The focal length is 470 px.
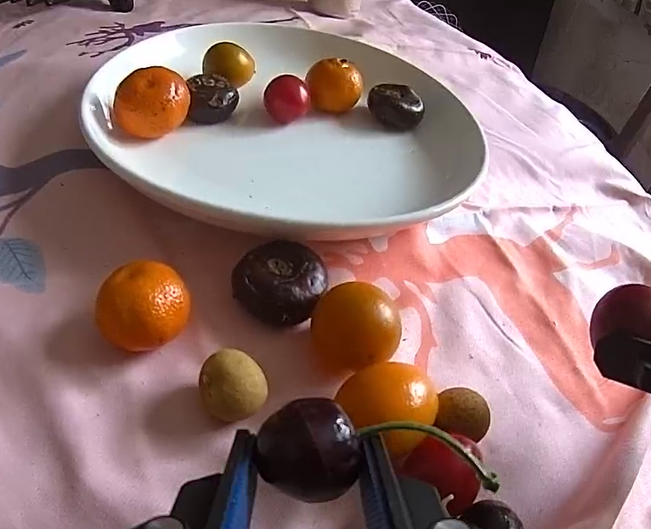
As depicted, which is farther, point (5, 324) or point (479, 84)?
point (479, 84)

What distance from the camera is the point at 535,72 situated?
150.2 cm

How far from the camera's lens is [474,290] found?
0.781 feet

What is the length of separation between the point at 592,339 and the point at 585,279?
0.371ft

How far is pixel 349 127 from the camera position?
313mm

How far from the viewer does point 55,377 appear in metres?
0.160

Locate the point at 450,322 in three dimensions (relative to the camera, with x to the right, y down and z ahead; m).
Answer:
(0.061, 0.027, 0.221)

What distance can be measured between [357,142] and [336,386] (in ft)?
0.576

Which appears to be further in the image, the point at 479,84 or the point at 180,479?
the point at 479,84

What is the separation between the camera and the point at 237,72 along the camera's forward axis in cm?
30.3

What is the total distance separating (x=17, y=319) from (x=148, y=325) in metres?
0.070

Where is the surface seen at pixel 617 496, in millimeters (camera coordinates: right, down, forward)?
(122, 90, 148)

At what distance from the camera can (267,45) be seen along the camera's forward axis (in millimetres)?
356

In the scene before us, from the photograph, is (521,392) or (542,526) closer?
(542,526)

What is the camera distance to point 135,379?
6.62 inches

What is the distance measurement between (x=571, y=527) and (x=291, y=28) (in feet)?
1.295

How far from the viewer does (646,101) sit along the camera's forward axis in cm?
70.5

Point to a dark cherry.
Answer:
[307, 450]
